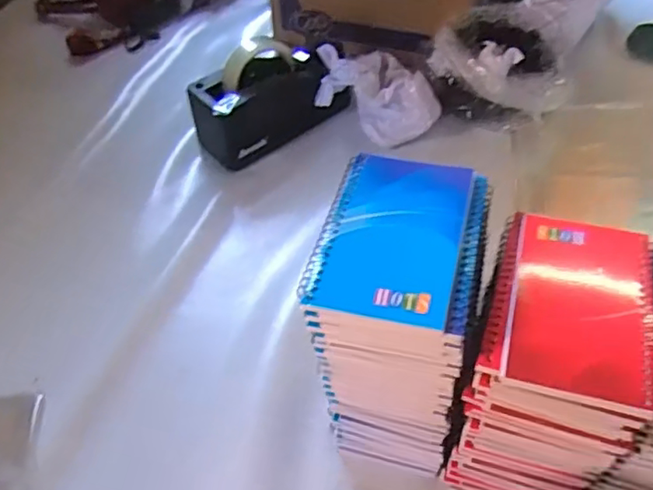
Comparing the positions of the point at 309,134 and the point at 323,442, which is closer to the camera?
the point at 323,442

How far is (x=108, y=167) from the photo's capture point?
0.750 m

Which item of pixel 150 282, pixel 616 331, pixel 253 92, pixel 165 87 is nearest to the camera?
pixel 616 331

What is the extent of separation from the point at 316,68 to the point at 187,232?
0.260 m

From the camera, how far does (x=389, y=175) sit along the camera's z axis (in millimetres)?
392

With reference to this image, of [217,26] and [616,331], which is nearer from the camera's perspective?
[616,331]

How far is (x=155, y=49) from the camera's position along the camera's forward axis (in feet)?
2.935

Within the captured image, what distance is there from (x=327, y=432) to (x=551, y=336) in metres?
0.227

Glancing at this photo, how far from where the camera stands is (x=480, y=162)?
2.384 ft

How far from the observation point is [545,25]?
2.494ft

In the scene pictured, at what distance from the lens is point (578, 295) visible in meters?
0.369

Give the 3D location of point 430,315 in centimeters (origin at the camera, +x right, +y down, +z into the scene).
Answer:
(5.7, 3.8, 32.5)

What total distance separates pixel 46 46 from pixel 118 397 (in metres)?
0.598

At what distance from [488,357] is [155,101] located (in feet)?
2.016

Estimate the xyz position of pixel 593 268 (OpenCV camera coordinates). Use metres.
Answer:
(0.170, 0.015, 0.380)

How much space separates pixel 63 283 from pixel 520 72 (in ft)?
1.884

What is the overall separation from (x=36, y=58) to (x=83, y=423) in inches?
22.86

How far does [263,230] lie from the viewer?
64.1cm

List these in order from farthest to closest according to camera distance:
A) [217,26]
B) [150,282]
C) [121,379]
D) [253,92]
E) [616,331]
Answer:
[217,26] > [253,92] > [150,282] > [121,379] > [616,331]

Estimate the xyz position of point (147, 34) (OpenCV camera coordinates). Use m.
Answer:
(-0.270, -0.317, 0.897)

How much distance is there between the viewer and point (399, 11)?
40.26 inches

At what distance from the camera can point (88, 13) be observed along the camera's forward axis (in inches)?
36.73

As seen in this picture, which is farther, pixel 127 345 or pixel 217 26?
pixel 217 26
